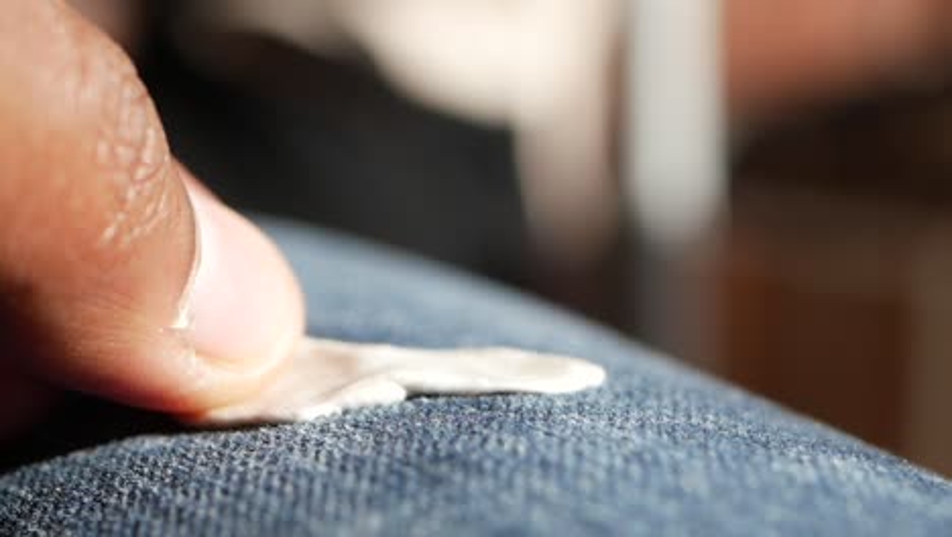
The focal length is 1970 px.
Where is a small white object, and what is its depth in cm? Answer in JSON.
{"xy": [397, 379], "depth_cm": 13.7}
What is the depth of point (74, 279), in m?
0.130
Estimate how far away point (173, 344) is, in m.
0.139
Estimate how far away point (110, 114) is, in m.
0.128
